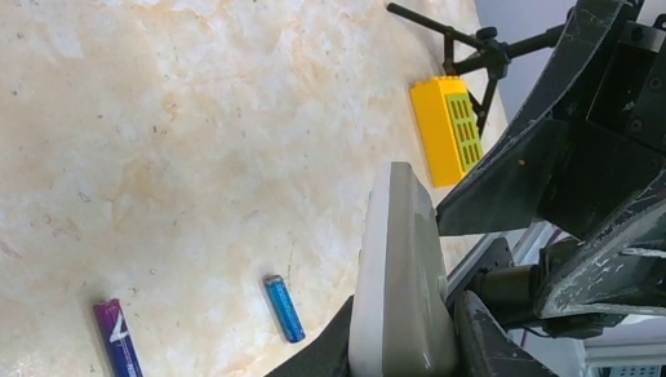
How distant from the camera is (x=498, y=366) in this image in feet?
0.29

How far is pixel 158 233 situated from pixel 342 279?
0.15 meters

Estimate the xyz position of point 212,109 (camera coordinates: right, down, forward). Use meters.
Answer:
(-0.068, -0.045, 0.337)

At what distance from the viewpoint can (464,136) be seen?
0.53 meters

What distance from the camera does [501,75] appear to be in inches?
21.77

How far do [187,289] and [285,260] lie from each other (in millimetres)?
76

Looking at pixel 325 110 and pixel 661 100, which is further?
pixel 325 110

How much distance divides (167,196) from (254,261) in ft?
0.21

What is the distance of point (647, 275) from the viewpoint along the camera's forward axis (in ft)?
0.62

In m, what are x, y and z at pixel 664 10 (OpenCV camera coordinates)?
(0.136, -0.074, 0.217)

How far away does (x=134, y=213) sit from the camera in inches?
11.20

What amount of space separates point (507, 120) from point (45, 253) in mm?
646

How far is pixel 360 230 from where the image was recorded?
42.6 cm

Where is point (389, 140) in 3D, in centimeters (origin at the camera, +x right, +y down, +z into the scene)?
(4.9, -4.1, 48.4)

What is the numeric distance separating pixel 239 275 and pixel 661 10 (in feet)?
0.82

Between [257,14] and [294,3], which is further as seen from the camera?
[294,3]

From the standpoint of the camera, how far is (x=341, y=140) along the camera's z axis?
429 millimetres

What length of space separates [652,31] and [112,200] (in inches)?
9.81

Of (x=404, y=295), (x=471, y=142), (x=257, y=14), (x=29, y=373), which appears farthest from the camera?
(x=471, y=142)

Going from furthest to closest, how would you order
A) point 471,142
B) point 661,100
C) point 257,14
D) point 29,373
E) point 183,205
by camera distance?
point 471,142 → point 257,14 → point 183,205 → point 29,373 → point 661,100

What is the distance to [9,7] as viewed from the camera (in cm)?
26.1

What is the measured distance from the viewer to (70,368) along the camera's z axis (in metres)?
0.24

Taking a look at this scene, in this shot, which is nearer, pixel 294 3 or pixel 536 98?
pixel 536 98
